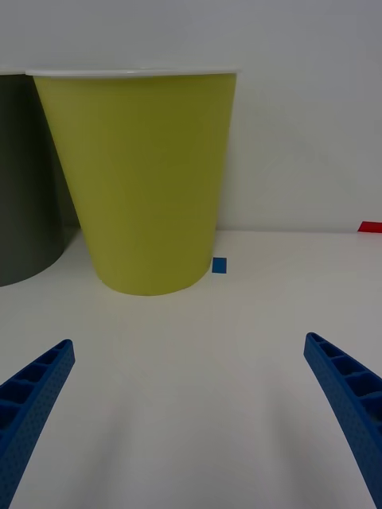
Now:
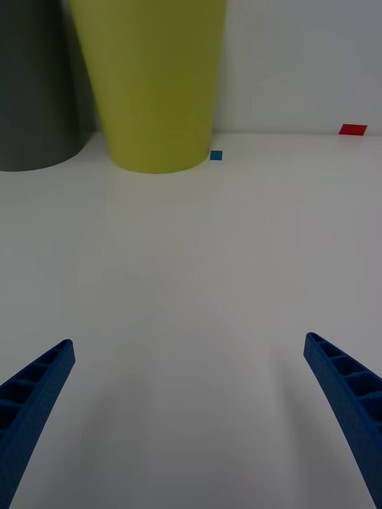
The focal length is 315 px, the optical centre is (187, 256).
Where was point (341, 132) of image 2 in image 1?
[360, 229]
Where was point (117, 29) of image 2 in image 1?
[98, 148]
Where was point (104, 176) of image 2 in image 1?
[84, 299]
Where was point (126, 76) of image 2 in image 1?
[109, 195]
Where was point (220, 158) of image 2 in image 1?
[223, 270]
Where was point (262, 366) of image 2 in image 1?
out of view
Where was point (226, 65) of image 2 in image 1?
[229, 162]
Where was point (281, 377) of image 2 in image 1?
out of view
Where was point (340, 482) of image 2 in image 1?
out of view
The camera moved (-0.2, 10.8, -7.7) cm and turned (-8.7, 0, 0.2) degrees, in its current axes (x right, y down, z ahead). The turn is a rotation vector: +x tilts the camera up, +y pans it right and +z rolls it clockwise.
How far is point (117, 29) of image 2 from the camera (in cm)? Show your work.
Match in image 1: (98, 148)
Lens distortion: too large to triangulate
Depth by eye ≈ 32.5 cm
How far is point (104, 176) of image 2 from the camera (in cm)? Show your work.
Match in image 1: (84, 299)
Lens distortion: small
With the camera's turn undone = (84, 299) rotated by (8.7, 0, -0.2) degrees = (85, 251)
Disparity in y = 251 − 176 = 75 px
Pixels from centre = 251 − 256 = -5 px
Depth = (focal length × move down − pixels from centre × move ahead) ÷ disparity = (315 × 10.8 − (-5) × (-7.7)) ÷ 75 = (3402 − 38.5) ÷ 75 = 3363.5 ÷ 75 = 44.8 cm
